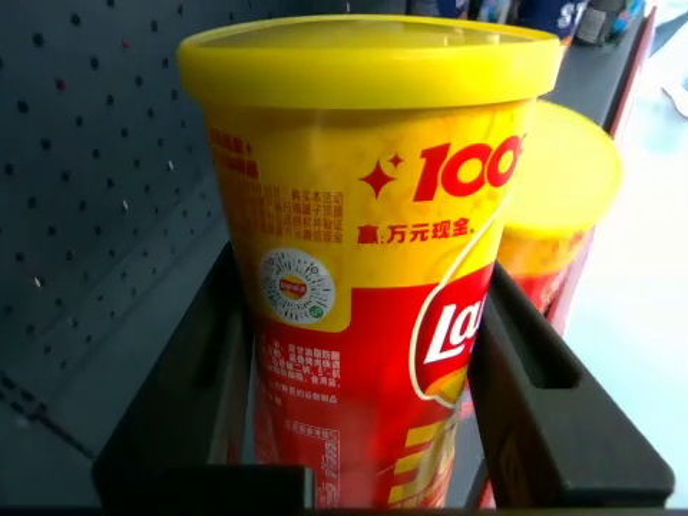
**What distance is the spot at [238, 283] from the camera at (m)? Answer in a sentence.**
The camera sees the spot at [238, 283] at a depth of 0.103 m.

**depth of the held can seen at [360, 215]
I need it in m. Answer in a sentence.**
The held can seen at [360, 215] appears at a camera distance of 0.071 m.

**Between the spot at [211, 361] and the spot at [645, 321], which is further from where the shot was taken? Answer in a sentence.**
Between the spot at [211, 361] and the spot at [645, 321], the one that lies farther from the camera is the spot at [645, 321].

